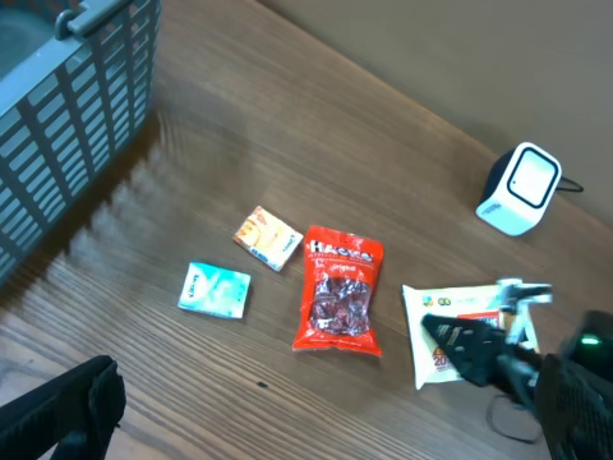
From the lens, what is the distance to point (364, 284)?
0.531m

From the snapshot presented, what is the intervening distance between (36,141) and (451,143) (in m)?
0.595

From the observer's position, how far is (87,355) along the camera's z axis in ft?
1.516

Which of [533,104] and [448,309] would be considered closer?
[448,309]

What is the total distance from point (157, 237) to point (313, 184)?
22.3 cm

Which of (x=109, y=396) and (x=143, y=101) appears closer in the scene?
(x=109, y=396)

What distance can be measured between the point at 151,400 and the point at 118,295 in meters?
0.124

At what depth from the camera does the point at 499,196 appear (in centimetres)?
61.4

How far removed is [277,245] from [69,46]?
0.312 meters

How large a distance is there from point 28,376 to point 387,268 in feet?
1.447

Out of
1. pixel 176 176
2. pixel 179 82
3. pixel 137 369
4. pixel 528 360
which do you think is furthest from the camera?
pixel 179 82

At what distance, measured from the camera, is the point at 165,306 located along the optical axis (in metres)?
0.498

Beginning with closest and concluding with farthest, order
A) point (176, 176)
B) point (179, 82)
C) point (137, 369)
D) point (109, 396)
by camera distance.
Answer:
point (109, 396), point (137, 369), point (176, 176), point (179, 82)

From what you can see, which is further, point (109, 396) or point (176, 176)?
point (176, 176)

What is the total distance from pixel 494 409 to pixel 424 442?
12.0cm

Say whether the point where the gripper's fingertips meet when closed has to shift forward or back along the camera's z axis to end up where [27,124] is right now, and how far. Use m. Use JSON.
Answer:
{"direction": "forward", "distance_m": 0.200}

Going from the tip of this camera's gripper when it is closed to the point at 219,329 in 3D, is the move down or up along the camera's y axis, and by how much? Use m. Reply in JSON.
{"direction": "down", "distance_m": 0.085}

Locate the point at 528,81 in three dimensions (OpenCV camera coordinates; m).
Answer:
(0.332, -0.223, 0.599)

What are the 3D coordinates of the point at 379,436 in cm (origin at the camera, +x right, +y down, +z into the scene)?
(9.2, 25.8, 51.1)

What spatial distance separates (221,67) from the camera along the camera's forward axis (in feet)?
2.065

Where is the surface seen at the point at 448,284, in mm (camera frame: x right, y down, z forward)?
(213, 81, 608)

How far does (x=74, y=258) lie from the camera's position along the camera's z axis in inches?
19.30

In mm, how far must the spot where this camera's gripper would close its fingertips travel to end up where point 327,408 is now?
452

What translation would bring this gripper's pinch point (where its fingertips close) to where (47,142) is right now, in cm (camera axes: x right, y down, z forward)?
(-21.1, -10.4, 24.6)

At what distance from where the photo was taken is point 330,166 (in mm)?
621

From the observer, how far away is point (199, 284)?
0.486 meters

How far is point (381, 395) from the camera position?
52.8 centimetres
